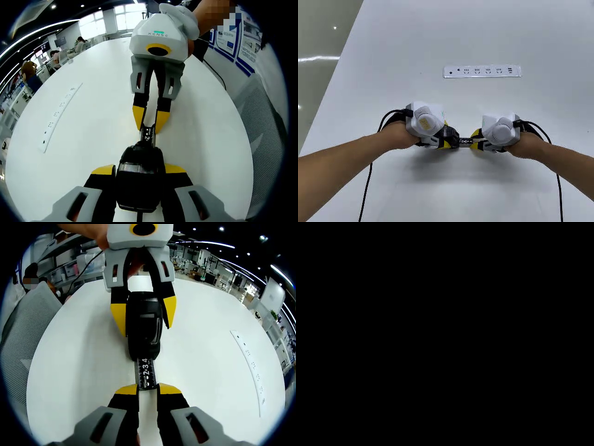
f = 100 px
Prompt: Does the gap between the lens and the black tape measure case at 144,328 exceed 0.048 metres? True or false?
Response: True.

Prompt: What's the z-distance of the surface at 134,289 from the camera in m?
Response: 0.321

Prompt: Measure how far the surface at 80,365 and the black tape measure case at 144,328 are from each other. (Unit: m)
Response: 0.125

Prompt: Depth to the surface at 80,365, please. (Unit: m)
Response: 0.129

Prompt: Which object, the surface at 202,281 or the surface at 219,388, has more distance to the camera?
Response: surface at 202,281

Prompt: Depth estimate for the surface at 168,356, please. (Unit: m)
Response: 0.156

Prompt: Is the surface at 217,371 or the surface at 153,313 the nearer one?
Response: surface at 153,313

